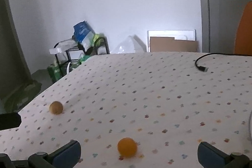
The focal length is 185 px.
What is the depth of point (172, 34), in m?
1.612
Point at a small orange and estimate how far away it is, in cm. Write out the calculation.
Location: (127, 147)
Opposite edges: (127, 137), (127, 158)
Apparent span = 158 − 137 = 21 px
Actual span ≈ 2.7 cm
Distance from the camera = focal length × actual span / apparent span = 185 × 2.7 / 21 = 23.8 cm
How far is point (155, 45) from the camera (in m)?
1.680
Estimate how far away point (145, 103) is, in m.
0.324
